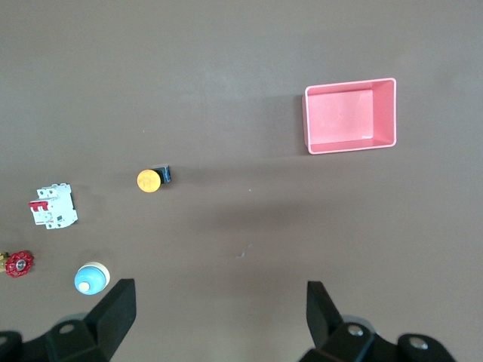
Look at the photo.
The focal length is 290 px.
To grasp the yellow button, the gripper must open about 1.5 inches.
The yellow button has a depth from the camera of 19.1 inches.
